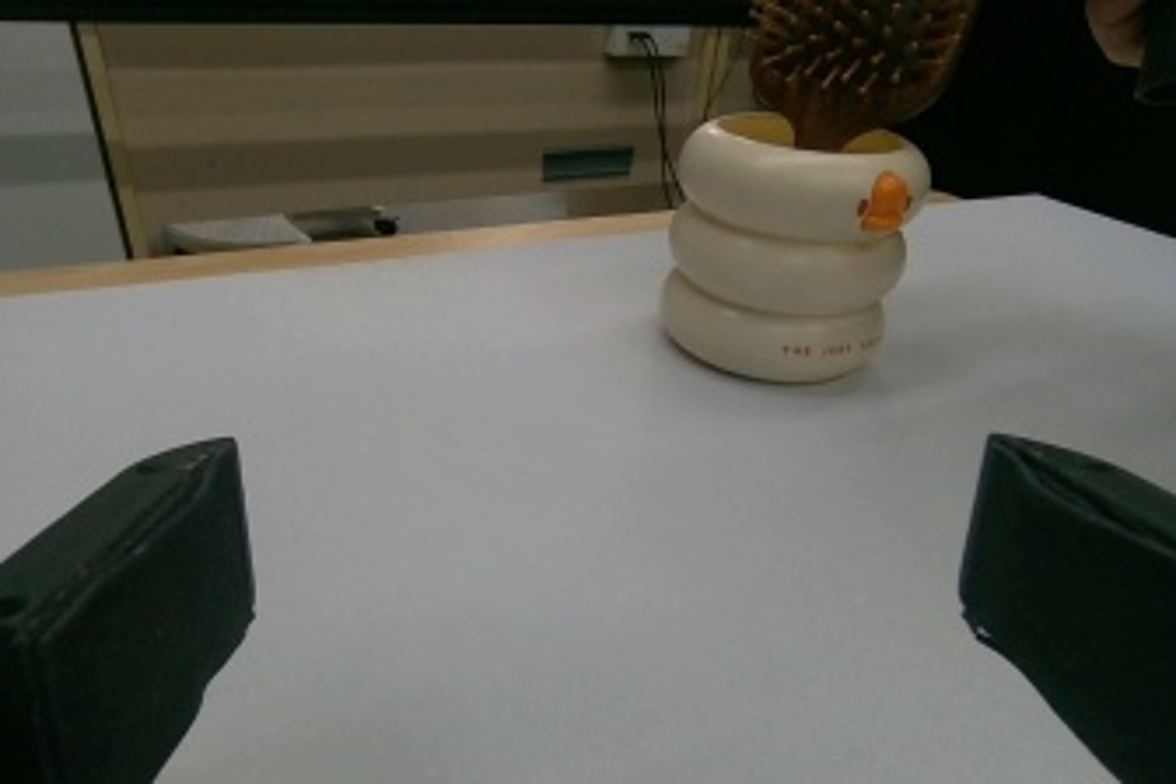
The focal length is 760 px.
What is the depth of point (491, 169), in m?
1.543
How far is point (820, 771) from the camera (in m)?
0.175
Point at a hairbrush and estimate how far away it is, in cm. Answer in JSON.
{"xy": [852, 61], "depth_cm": 29.9}
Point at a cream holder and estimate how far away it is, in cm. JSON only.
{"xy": [792, 218], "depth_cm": 29.2}
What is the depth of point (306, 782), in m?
0.168
